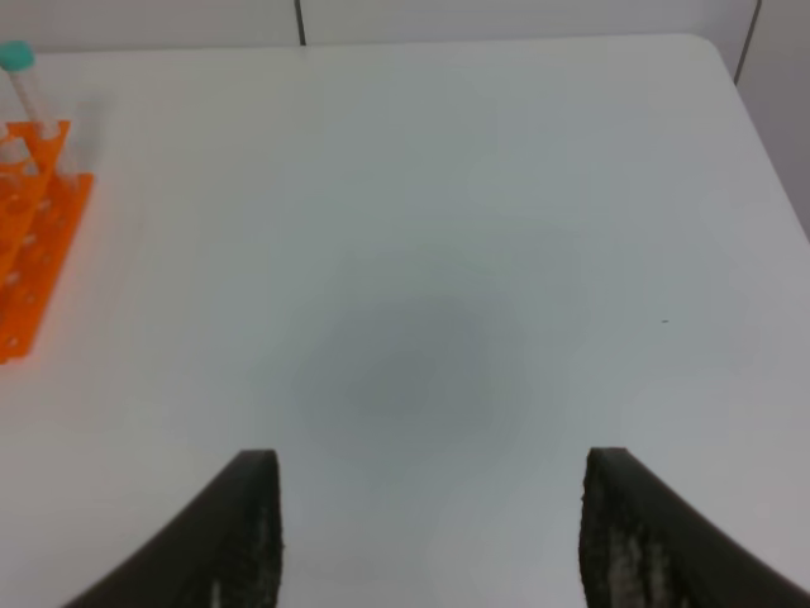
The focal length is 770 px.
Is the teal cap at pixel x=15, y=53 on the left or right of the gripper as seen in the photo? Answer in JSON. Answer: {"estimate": "left"}
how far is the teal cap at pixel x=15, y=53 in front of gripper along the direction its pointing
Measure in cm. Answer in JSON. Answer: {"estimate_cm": 38.4}
